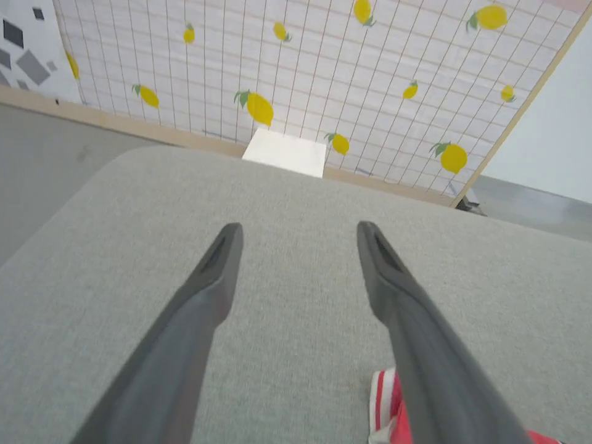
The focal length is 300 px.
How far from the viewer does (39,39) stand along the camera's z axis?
800mm

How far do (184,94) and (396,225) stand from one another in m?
0.777

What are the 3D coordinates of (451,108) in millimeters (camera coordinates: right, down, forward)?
(421, -309, 805)

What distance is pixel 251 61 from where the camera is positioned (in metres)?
0.784

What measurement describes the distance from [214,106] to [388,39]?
51.4cm

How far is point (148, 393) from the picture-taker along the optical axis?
0.056 m

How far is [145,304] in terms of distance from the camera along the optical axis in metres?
0.250

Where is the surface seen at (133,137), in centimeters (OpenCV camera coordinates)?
(-56.4, -29.5, 101.2)

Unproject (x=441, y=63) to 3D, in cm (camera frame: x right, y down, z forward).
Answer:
(36.3, -39.5, 73.3)

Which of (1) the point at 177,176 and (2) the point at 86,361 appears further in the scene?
(1) the point at 177,176

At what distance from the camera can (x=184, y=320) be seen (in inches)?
2.76

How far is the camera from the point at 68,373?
206 millimetres

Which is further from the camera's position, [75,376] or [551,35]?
[551,35]

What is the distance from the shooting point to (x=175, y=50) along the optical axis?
0.785m

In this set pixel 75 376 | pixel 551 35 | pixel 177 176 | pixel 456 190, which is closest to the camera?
pixel 75 376

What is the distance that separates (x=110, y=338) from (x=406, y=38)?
2.699 feet

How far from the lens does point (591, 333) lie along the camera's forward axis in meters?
0.313

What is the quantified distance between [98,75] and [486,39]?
1060mm

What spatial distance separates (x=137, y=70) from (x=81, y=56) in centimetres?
17.5

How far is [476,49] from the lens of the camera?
70.0cm

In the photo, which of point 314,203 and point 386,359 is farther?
point 314,203

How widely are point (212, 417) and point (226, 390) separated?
0.062ft

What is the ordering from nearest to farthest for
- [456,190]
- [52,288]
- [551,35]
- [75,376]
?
[75,376] → [52,288] → [551,35] → [456,190]
